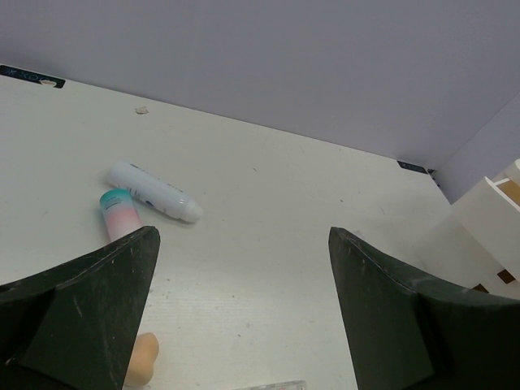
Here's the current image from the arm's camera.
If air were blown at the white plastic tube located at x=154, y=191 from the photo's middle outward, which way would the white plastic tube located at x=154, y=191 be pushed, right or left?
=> left
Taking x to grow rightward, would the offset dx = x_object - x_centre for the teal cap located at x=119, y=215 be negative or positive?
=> negative
